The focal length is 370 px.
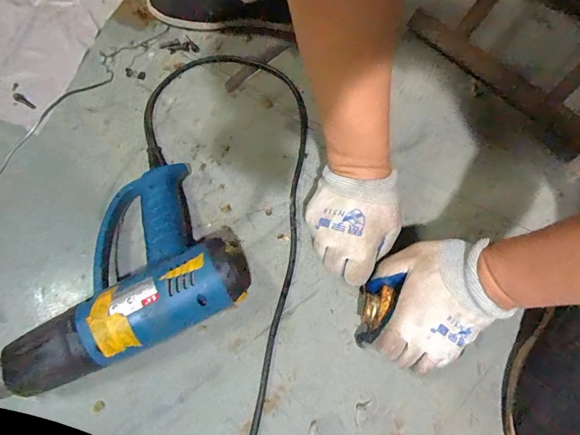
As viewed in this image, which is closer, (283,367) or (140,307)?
(140,307)

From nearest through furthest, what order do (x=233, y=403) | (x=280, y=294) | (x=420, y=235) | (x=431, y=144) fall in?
(x=233, y=403) → (x=280, y=294) → (x=420, y=235) → (x=431, y=144)

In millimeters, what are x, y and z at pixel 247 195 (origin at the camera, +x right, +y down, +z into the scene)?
(-54, -28, 454)

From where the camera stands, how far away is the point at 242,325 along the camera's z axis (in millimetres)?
397

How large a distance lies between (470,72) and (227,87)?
35.2 centimetres

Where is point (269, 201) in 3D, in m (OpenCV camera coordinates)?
(-0.026, -0.020, 0.454)

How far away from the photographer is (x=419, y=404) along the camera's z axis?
37.6cm

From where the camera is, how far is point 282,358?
1.262ft

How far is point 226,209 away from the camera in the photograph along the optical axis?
0.444 meters

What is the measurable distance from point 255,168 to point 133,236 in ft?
0.555

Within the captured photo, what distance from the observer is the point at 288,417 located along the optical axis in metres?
0.365

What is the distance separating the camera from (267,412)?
0.364m

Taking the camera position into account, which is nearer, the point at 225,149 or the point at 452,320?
the point at 452,320

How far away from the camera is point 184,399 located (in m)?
0.364

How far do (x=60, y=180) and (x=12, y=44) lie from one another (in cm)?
25.0

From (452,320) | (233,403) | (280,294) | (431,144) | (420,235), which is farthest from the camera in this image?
(431,144)

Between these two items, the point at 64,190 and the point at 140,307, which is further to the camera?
the point at 64,190

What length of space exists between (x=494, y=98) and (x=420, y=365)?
39.5 centimetres

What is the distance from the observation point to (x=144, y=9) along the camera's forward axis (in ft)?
1.835

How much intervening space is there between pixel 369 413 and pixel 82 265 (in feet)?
1.142

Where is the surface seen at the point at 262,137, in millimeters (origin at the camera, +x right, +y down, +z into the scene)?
(-37, -107, 488)

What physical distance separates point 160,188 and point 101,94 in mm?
199

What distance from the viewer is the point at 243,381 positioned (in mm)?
375
